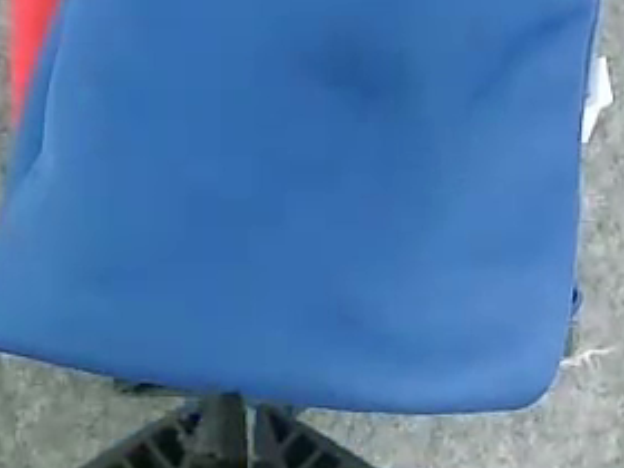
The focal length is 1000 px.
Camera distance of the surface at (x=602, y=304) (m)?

Approximately 0.343 m.

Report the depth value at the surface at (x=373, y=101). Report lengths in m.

Approximately 0.255 m.

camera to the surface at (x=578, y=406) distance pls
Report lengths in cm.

Approximately 33.7 cm.

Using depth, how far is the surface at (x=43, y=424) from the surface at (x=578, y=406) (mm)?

Approximately 174 mm.

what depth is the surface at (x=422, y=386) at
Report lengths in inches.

Approximately 9.7 in.

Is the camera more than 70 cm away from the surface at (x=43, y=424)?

No.

